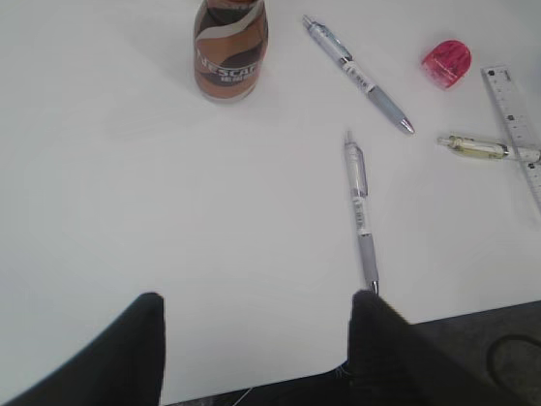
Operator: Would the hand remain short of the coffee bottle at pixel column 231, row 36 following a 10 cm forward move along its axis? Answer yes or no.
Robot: yes
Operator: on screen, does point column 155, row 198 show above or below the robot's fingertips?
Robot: above
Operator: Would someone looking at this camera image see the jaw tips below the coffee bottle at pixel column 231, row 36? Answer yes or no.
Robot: yes
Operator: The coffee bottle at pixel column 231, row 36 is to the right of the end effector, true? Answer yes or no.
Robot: no
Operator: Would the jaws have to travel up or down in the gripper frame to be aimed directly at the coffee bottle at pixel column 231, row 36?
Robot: up
